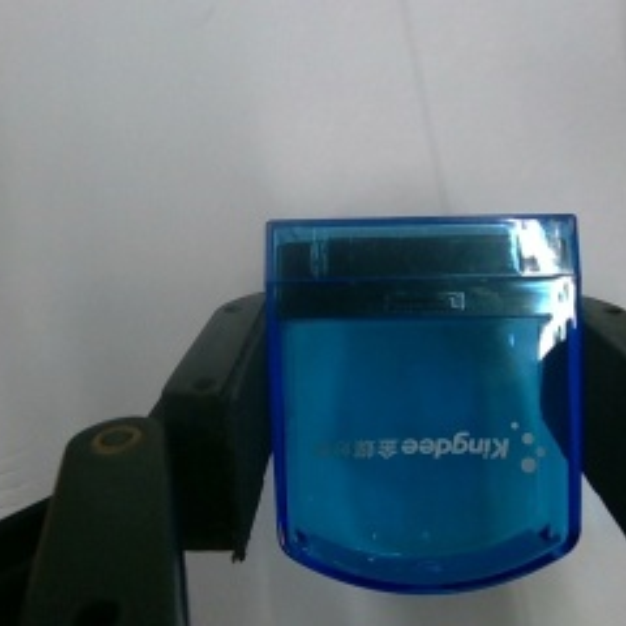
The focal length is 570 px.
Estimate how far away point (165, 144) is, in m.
0.135
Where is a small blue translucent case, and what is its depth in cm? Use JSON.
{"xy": [423, 335], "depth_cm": 7.8}
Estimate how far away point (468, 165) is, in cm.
13.4
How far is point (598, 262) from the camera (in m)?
0.131
